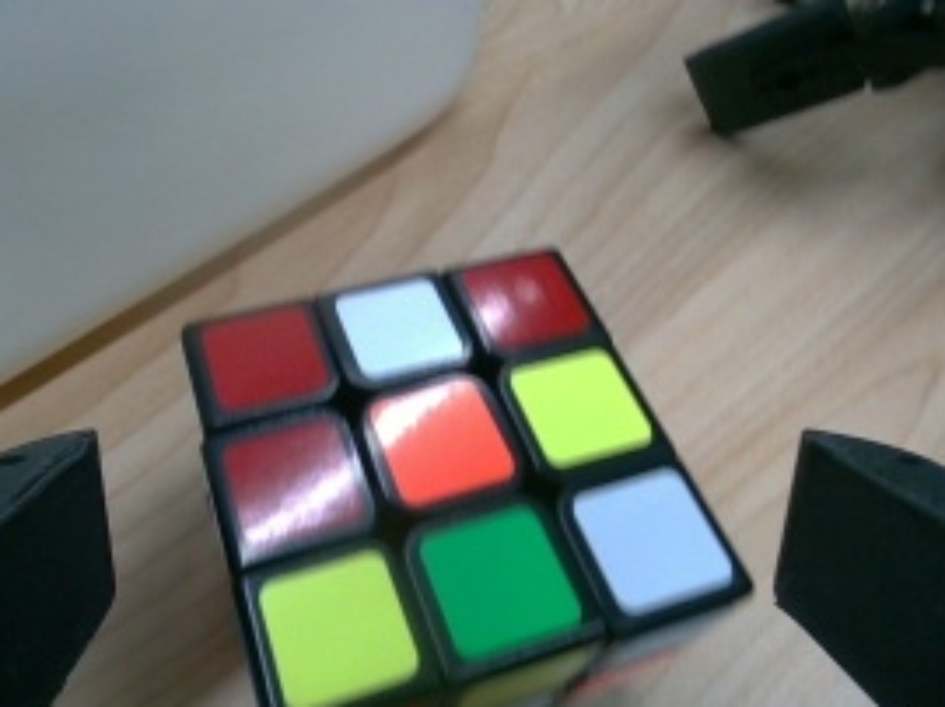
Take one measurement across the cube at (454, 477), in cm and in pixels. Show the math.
Physical size ≈ 5.5 cm
Endpoints: (234, 580), (637, 392)
Size in pixels = √((637 - 234)² + (580 - 392)²) = 445 px
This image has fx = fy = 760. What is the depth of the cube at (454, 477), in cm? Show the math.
Depth = focal length × physical size / size in pixels = 760 × 5.5 / 445 = 9.4 cm
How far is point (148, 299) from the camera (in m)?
0.179
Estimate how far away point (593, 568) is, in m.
0.084
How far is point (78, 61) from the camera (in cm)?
12.1
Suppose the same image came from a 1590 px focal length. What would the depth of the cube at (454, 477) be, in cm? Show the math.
Depth = focal length × physical size / size in pixels = 1590 × 5.5 / 445 = 19.7 cm
